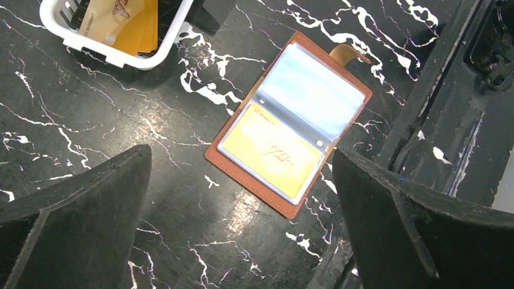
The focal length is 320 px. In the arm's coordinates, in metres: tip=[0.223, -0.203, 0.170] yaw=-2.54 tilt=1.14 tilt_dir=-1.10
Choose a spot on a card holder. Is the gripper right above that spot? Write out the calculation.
Card holder: pixel (270, 148)
Where the gripper would land: (199, 173)
Gap right in the image ≈ 0.066 m
Gap up in the image ≈ 0.024 m
Image right, in the arm's axes = (cos(yaw), sin(yaw)) = (cos(-2.54), sin(-2.54)) = (-0.824, -0.566)
Image up, in the arm's axes = (-sin(yaw), cos(yaw)) = (0.566, -0.824)
Move = gap right × image right + gap up × image up = 0.066 × (-0.824, -0.566) + 0.024 × (0.566, -0.824) = (-0.041, -0.057) m
Goal = tip + move = (0.223, -0.203) + (-0.041, -0.057) = (0.182, -0.260) m
Length of the move = √((-0.041)² + (-0.057)²) = 0.070 m
Lined up (within 0.02 m)? 0.070 ≥ 0.02, so no
